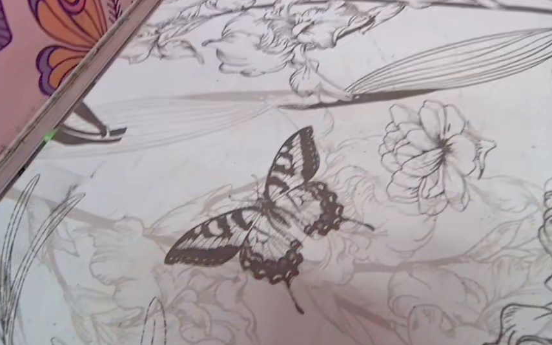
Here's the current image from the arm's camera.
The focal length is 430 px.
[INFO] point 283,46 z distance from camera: 25.9 cm
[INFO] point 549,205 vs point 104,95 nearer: point 549,205
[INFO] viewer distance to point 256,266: 19.0 cm
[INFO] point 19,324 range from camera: 19.8 cm
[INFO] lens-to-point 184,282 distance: 19.3 cm
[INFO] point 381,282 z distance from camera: 17.4 cm
